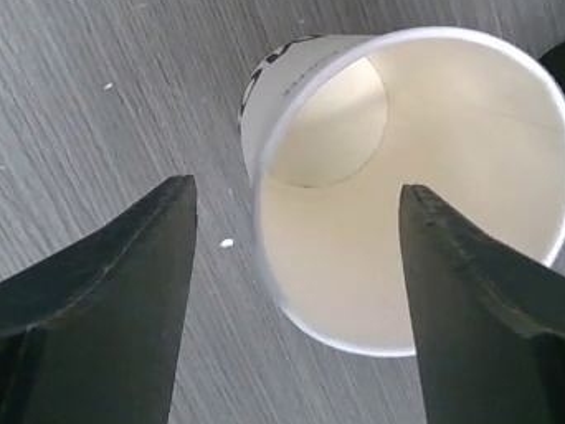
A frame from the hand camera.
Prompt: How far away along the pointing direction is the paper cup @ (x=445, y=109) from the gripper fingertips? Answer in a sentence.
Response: Projected onto the approach axis, the distance from the fingertips to the paper cup @ (x=445, y=109) comes to 5.9 centimetres.

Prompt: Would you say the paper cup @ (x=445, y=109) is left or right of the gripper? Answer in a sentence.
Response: Relative to the gripper, the paper cup @ (x=445, y=109) is on the right.

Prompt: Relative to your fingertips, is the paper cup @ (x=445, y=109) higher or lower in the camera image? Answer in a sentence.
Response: The paper cup @ (x=445, y=109) is higher in the camera image.

